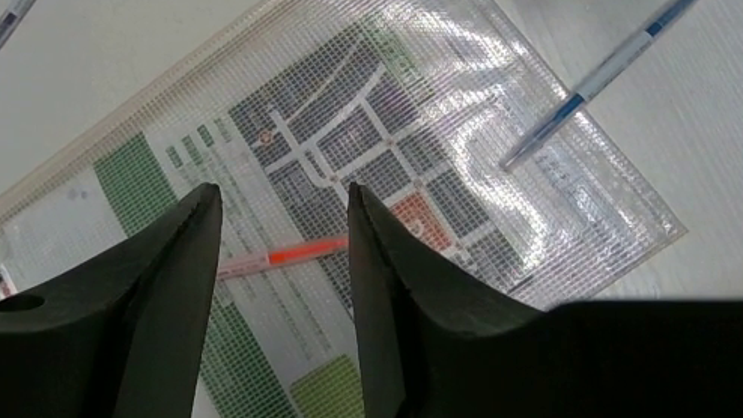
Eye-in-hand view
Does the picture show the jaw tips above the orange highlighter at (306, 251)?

Yes.

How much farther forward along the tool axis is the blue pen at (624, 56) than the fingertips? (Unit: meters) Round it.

It's 0.14 m.

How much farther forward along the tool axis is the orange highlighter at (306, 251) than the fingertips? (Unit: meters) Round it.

It's 0.07 m.

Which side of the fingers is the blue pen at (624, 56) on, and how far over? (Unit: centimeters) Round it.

17 cm to the right, roughly.

